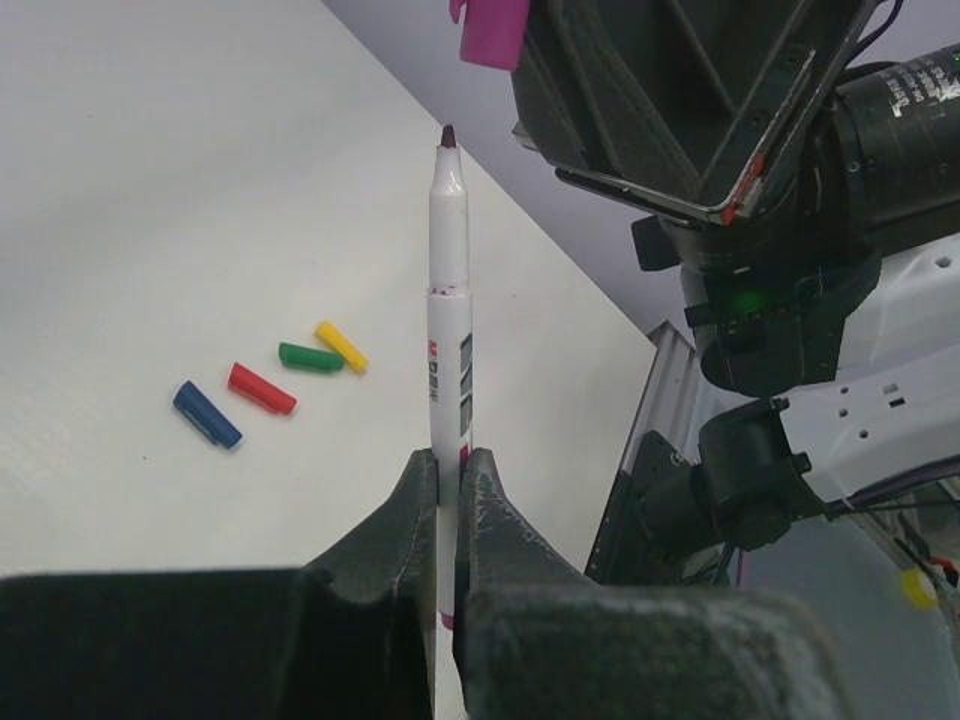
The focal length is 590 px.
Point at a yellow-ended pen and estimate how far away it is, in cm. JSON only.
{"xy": [327, 333], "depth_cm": 38.7}
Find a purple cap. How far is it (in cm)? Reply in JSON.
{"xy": [495, 23], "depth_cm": 10.0}
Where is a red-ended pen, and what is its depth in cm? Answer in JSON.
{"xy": [245, 381], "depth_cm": 33.2}
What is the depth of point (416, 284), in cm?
47.8
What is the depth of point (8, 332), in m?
0.277
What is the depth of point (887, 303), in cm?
25.7
